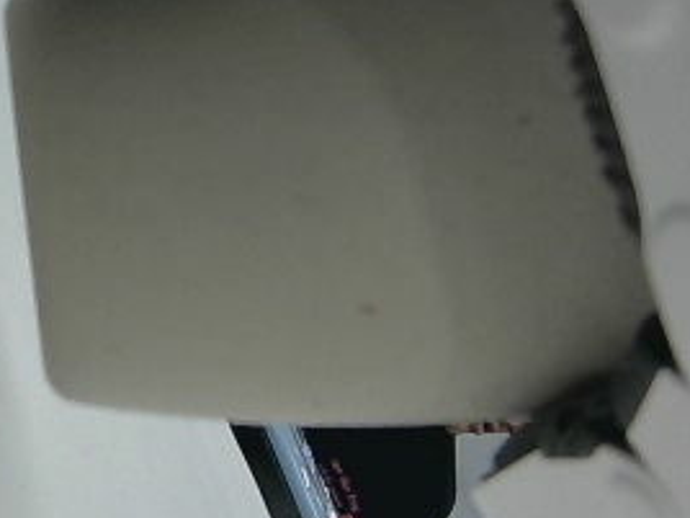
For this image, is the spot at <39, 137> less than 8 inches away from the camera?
yes

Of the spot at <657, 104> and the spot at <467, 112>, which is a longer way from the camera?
the spot at <467, 112>

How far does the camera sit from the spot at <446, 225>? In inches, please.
4.2 inches

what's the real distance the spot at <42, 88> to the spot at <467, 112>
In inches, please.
1.7 inches

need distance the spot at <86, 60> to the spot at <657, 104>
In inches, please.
2.2 inches

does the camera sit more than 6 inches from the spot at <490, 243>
no

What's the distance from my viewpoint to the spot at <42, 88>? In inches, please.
4.6 inches

